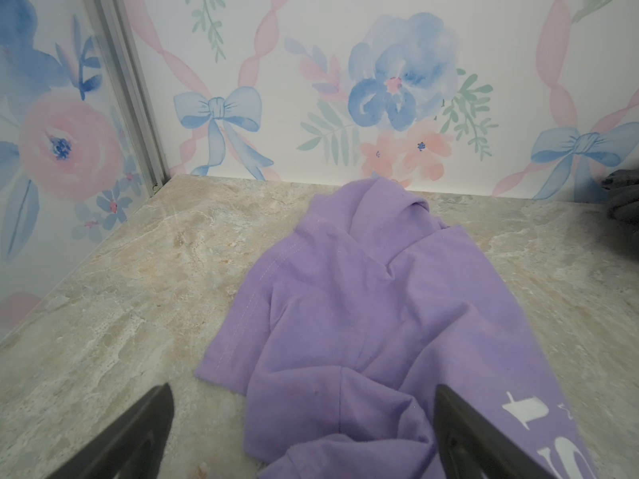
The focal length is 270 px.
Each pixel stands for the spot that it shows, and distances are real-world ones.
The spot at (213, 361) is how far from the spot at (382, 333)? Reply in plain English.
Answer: Measured point to point, the spot at (382, 333) and the spot at (213, 361) are 13.7 cm apart.
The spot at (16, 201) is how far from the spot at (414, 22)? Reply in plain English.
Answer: Measured point to point, the spot at (414, 22) and the spot at (16, 201) are 50.6 cm apart.
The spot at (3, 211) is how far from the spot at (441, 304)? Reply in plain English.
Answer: Measured point to point, the spot at (441, 304) and the spot at (3, 211) are 42.3 cm apart.
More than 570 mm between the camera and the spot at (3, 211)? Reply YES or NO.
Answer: NO
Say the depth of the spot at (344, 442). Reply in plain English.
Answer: The spot at (344, 442) appears at a camera distance of 14.3 cm.
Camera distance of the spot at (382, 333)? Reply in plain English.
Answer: In camera coordinates, the spot at (382, 333) has a depth of 22.0 cm.
